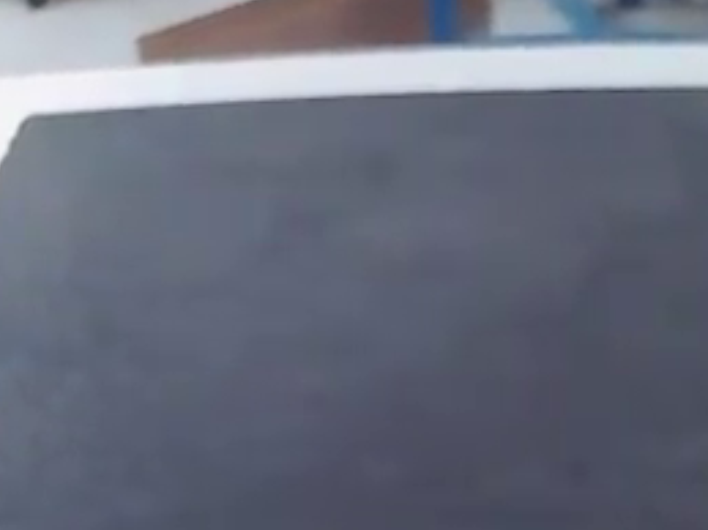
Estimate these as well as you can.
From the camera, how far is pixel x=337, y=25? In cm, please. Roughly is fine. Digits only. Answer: 305
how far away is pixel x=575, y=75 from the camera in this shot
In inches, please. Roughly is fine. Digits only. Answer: 39
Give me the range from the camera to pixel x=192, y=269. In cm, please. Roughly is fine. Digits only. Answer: 71
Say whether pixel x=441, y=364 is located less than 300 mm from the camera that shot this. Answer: No
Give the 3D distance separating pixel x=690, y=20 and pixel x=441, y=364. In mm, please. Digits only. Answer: 3413
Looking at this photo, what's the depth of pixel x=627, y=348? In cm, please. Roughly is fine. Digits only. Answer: 62
